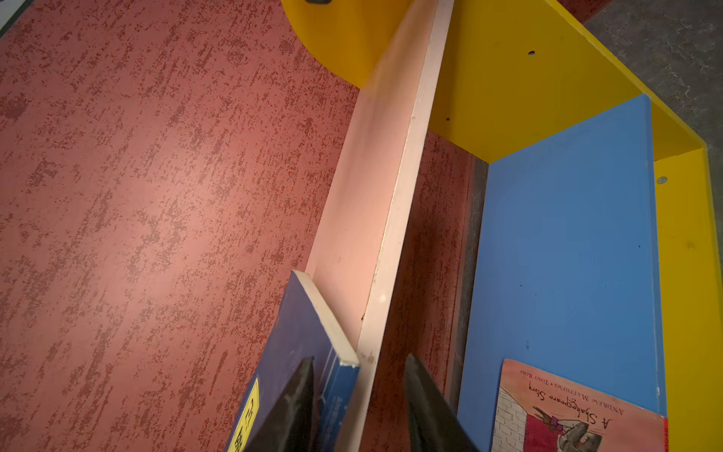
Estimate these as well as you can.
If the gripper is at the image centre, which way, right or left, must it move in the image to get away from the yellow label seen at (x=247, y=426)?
Right
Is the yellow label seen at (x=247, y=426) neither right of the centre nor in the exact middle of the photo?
Yes
